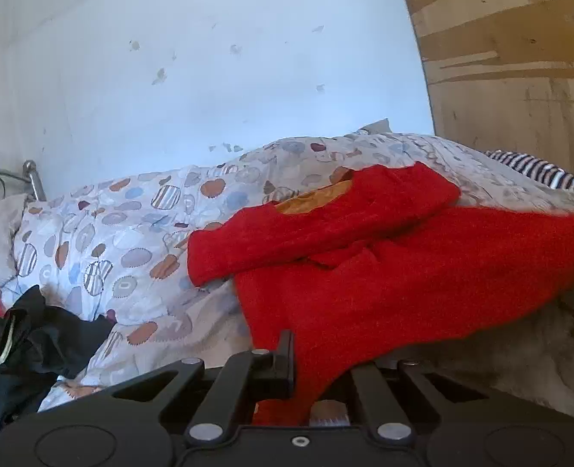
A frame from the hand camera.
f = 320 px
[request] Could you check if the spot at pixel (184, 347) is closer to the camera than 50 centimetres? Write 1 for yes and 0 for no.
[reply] 1
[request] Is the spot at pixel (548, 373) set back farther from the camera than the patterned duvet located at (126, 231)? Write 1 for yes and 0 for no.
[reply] 0
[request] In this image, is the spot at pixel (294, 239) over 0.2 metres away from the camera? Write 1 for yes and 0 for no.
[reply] 1
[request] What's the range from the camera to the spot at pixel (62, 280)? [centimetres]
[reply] About 55.2 centimetres
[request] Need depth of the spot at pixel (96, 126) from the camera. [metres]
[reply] About 1.441 metres
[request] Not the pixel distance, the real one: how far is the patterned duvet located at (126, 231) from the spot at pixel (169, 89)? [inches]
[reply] About 45.4 inches
